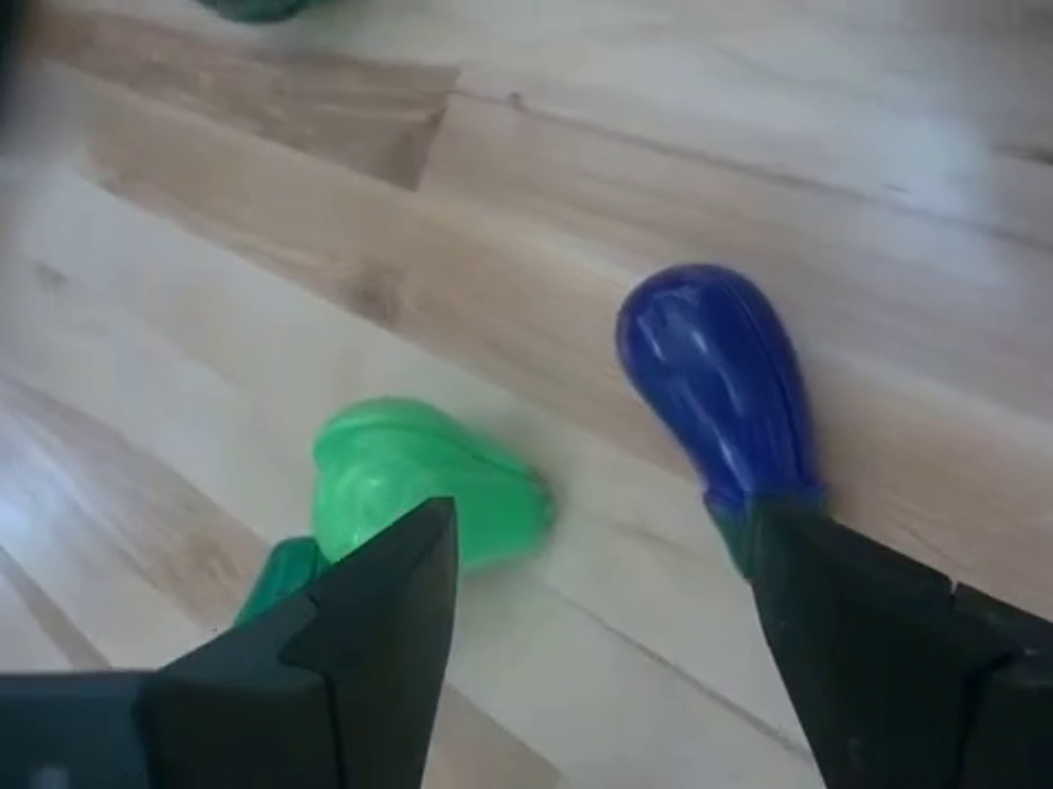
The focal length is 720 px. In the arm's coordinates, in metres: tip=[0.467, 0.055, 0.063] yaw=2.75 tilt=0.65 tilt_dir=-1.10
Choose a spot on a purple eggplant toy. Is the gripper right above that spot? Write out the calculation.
Purple eggplant toy: pixel (718, 406)
Where the gripper would land: (700, 495)
Gap right in the picture ≈ 0.005 m
Gap up in the picture ≈ 0.018 m
Picture right, in the arm's axes = (cos(yaw), sin(yaw)) = (cos(2.75), sin(2.75)) = (-0.924, 0.382)
Picture up, in the arm's axes = (-sin(yaw), cos(yaw)) = (-0.382, -0.924)
Move = gap right × picture right + gap up × picture up = 0.005 × (-0.924, 0.382) + 0.018 × (-0.382, -0.924) = (-0.011, -0.015) m
Target = tip + move = (0.467, 0.055) + (-0.011, -0.015) = (0.456, 0.040) m
Distance to move = √((-0.011)² + (-0.015)²) = 0.019 m
Lined up (within 0.02 m)? 0.019 < 0.02, so yes
